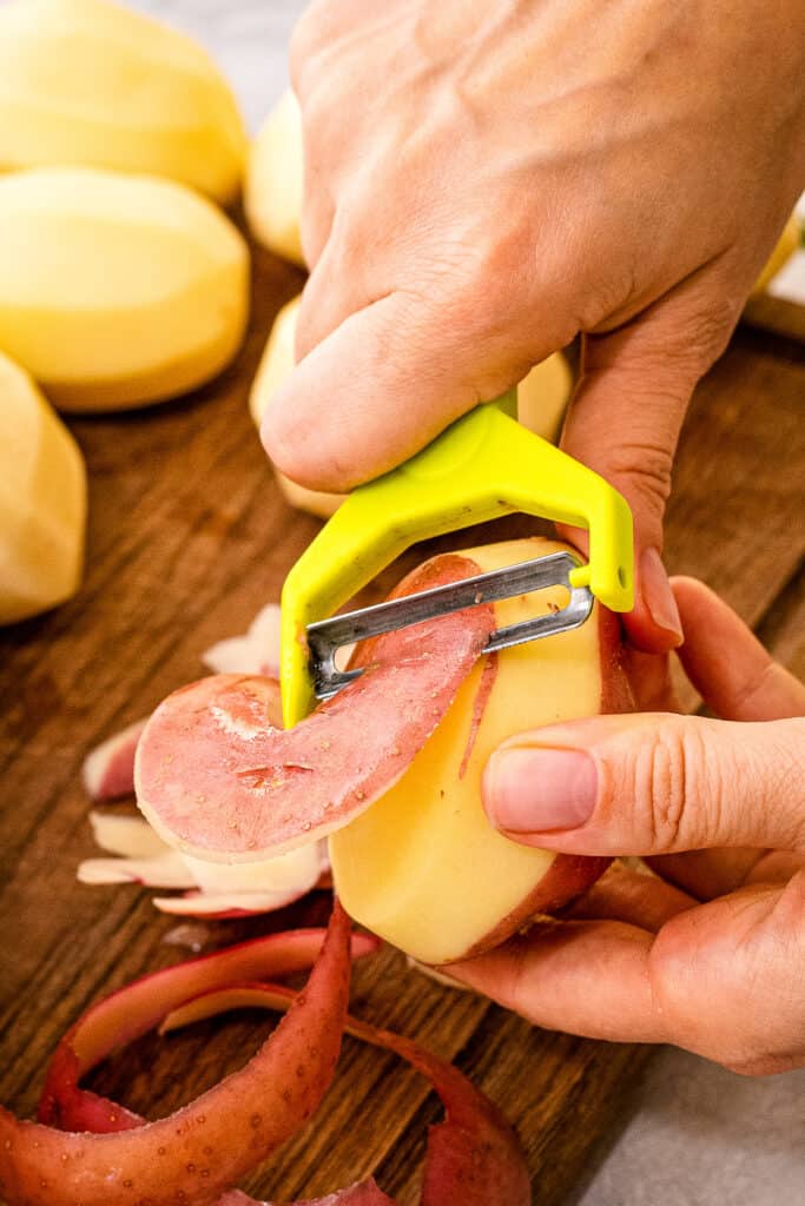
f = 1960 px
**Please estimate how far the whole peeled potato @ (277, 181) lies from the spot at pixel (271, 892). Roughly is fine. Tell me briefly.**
About 22 cm, straight-line.

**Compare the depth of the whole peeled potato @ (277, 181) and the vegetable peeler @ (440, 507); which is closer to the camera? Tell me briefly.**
It's the vegetable peeler.

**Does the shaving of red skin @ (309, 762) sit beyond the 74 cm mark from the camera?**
no

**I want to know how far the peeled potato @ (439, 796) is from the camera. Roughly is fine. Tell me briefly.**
I'd estimate 34 cm.

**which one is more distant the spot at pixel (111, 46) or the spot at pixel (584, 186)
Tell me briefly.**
It would be the spot at pixel (111, 46).

